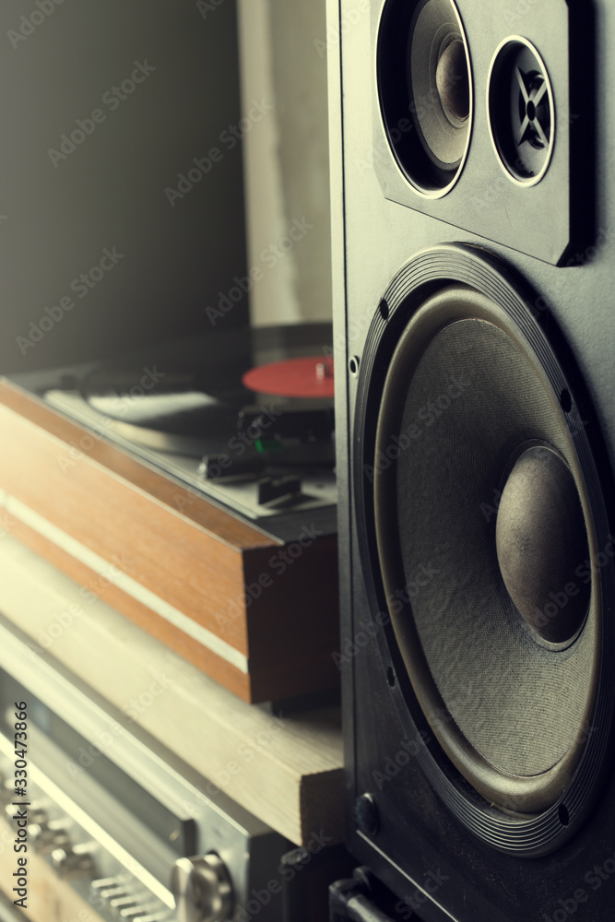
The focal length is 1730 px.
more remote of the vinyl record @ (x=197, y=384) and the circular driver recess @ (x=520, y=112) - the vinyl record
the circular driver recess @ (x=520, y=112) len - 8 centimeters
the circular driver recess @ (x=520, y=112) / the vinyl record @ (x=197, y=384) distance - 73 centimeters
